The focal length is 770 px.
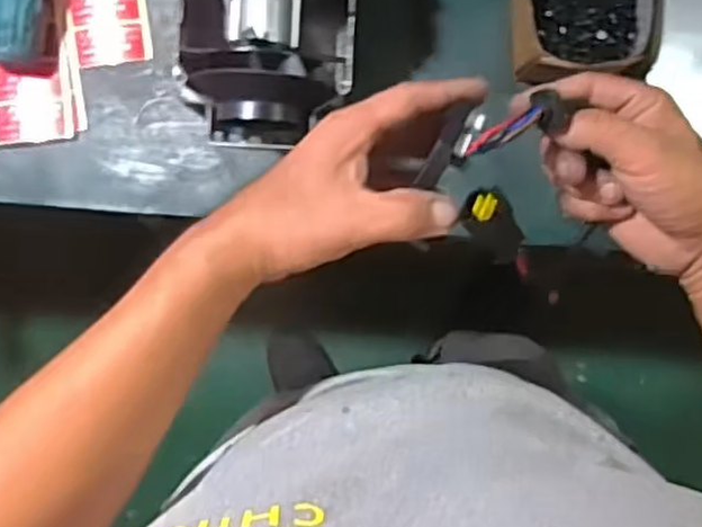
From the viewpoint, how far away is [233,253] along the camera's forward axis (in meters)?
0.405

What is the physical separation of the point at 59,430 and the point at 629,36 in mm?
567

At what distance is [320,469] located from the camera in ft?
1.054

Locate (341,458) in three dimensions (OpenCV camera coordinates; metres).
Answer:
(-0.003, 0.082, 0.332)

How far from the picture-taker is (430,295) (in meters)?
1.463

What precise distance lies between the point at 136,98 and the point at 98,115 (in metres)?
0.039

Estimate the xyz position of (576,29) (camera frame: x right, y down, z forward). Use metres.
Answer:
(0.205, -0.212, 0.673)

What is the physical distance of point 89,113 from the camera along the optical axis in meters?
0.752

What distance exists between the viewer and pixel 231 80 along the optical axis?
0.600 metres

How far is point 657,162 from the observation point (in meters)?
0.393

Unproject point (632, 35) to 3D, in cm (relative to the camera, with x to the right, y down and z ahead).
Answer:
(25.7, -20.7, 67.2)

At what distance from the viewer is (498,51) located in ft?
2.403

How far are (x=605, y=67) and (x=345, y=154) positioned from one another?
350 millimetres

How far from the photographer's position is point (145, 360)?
1.303 ft

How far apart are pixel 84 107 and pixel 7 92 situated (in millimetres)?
70

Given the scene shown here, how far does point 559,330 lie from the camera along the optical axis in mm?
1448
